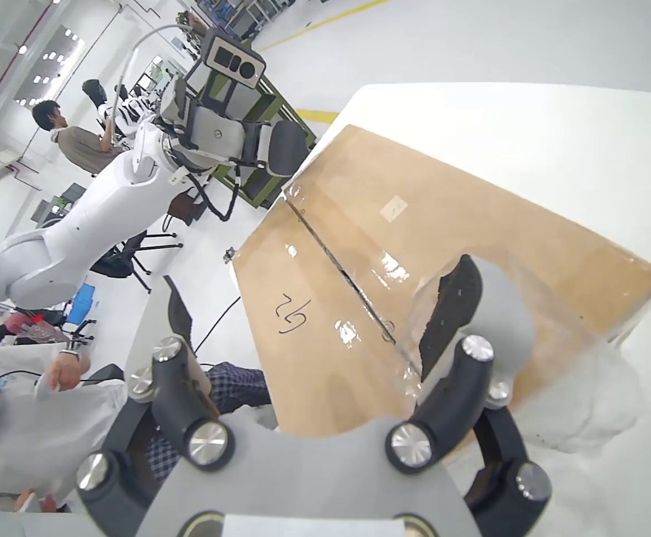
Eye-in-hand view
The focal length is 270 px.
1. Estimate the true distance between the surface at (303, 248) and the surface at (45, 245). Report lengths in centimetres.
36.1 centimetres
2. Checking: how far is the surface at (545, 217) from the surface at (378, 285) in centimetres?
Just about 10.9 centimetres.
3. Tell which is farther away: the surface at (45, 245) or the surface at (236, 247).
The farther one is the surface at (236, 247).
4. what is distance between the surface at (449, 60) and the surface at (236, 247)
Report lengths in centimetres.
Around 185.7 centimetres, point to point.
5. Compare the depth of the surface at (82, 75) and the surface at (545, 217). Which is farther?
The surface at (82, 75) lies farther out.
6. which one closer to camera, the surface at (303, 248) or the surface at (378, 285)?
That's the surface at (378, 285).
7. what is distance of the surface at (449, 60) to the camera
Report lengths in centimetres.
The depth is 150.6 centimetres.
